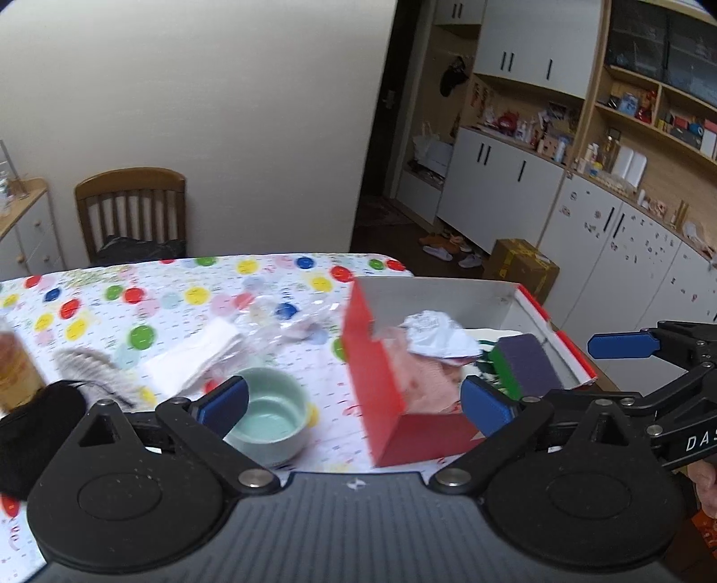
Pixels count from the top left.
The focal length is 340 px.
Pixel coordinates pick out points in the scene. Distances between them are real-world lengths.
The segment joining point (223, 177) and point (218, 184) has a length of 3.0 centimetres.
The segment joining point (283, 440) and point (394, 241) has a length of 238.9 centimetres.
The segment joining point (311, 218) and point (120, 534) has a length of 139.3 centimetres.
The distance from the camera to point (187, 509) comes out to 4.6 centimetres.
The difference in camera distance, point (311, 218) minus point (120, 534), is 133.3 centimetres.
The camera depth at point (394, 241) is 255.1 centimetres.
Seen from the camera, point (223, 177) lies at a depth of 110.2 centimetres.
